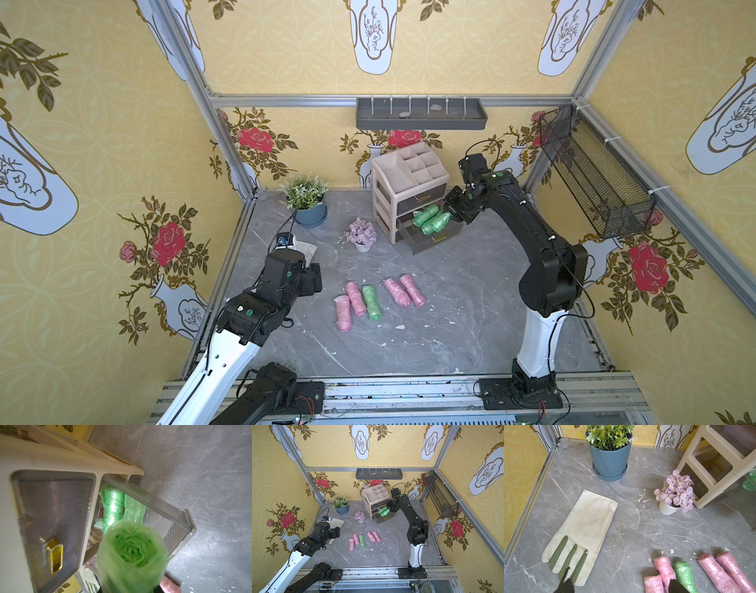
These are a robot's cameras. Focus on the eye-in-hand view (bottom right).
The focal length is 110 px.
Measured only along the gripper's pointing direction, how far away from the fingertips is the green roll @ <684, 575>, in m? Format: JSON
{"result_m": 0.127}

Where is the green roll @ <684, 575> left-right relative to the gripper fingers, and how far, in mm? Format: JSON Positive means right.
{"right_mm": 158}

